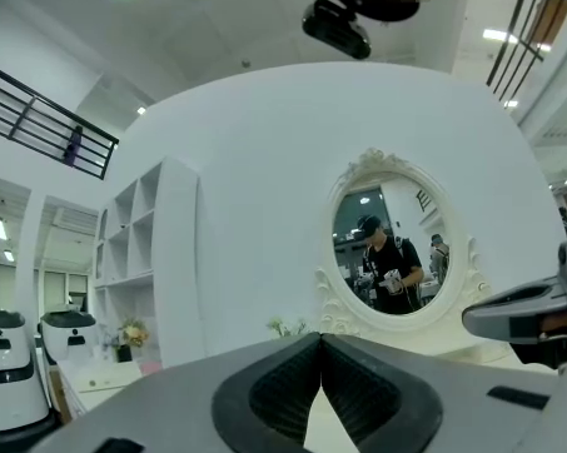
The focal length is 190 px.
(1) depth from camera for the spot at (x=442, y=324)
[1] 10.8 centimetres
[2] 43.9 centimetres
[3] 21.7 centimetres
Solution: [2]
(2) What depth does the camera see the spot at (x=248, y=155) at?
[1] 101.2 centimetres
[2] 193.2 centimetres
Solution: [1]
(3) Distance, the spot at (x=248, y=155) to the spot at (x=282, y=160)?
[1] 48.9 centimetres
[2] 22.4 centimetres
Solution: [2]
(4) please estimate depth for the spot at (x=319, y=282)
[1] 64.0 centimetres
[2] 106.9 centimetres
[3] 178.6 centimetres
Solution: [1]
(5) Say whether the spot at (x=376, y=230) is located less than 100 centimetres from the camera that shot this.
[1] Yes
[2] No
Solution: [1]
